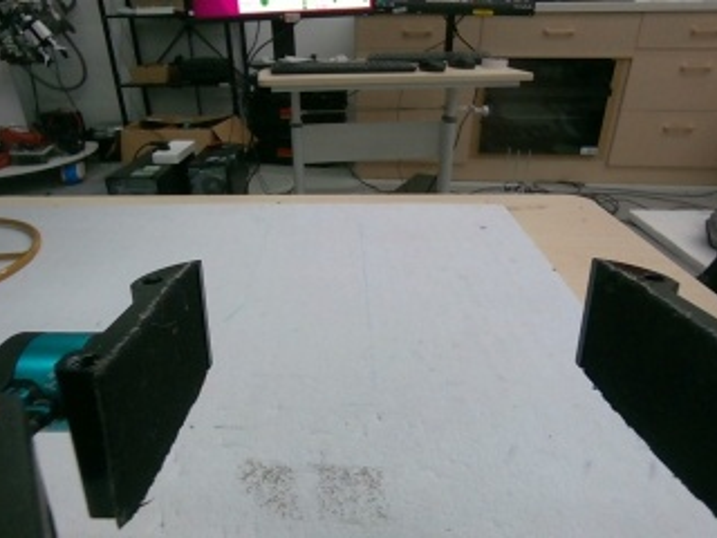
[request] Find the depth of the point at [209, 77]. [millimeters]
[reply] 2920
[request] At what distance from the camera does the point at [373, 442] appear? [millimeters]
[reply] 187
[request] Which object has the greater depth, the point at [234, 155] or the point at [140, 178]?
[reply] point at [234, 155]
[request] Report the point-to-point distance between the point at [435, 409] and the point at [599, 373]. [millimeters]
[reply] 113
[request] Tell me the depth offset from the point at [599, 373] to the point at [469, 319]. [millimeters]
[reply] 166
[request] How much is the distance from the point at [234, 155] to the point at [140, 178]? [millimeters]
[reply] 424
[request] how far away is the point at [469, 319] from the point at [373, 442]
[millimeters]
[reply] 102
